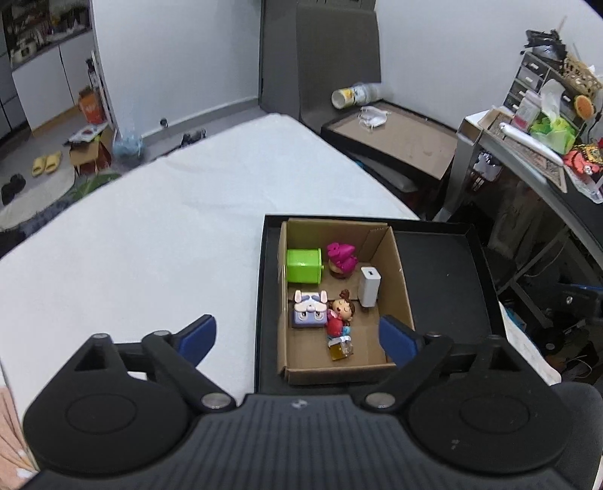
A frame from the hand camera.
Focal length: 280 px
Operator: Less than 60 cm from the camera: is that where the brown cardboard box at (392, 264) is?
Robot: Yes.
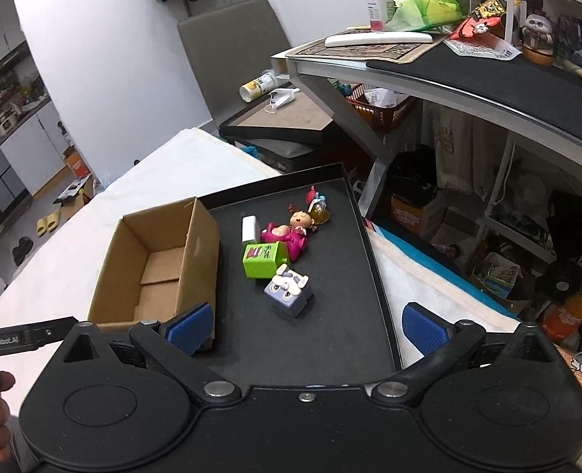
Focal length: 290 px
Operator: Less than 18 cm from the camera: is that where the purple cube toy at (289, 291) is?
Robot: No.
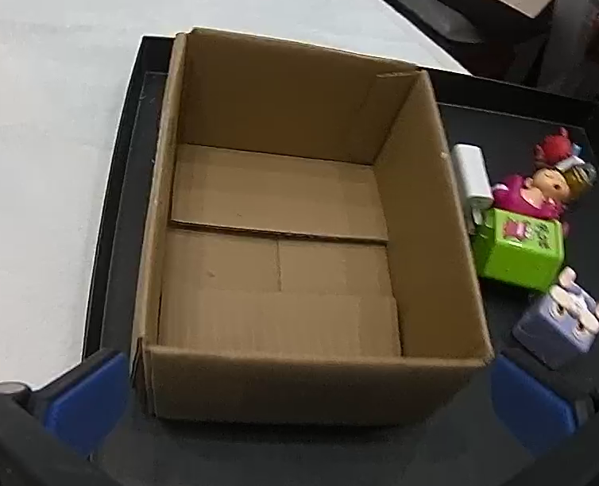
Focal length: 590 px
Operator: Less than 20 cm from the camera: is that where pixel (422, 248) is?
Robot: No.
